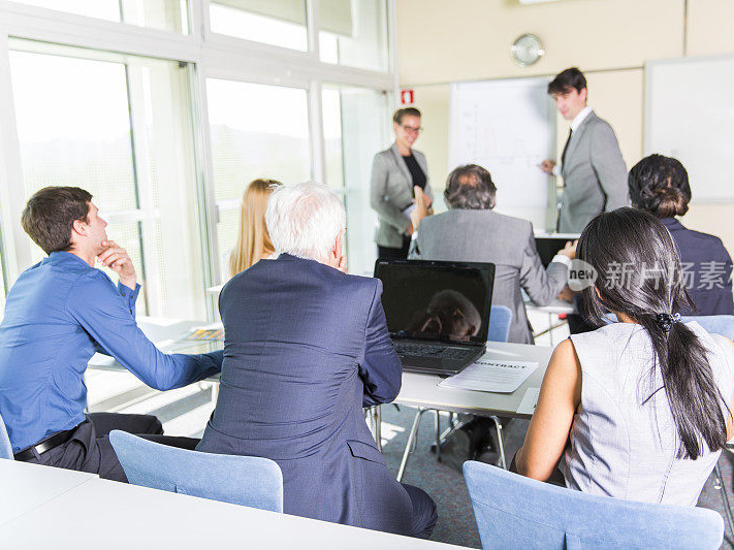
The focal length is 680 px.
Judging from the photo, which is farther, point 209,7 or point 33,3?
point 209,7

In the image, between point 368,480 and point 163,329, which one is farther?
point 163,329

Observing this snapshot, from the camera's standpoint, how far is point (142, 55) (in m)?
3.75

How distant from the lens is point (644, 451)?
1308 mm

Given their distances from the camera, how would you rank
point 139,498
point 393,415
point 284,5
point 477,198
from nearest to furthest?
point 139,498, point 477,198, point 393,415, point 284,5

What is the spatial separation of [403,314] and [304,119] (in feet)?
10.4

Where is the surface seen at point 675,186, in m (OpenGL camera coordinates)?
(1.24, 0.36, -2.70)

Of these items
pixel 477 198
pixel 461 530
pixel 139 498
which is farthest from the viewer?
pixel 477 198

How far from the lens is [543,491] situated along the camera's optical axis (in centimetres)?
116

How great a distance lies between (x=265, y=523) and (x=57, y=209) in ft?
4.37

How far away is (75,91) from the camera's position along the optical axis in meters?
3.51

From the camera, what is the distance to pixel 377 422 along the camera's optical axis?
258 cm

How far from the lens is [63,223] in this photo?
83.6 inches

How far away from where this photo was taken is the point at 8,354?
77.7 inches

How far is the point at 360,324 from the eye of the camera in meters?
1.61

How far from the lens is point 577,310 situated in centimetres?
307

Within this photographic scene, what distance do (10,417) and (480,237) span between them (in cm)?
186

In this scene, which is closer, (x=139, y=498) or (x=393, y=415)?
(x=139, y=498)

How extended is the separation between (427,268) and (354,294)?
3.03ft

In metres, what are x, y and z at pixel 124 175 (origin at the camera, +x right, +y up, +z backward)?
(-1.36, 0.55, -3.84)

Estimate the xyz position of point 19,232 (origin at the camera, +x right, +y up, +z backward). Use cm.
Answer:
(-157, 19, -311)

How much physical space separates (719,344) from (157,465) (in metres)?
1.20

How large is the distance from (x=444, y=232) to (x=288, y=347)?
1.58 meters
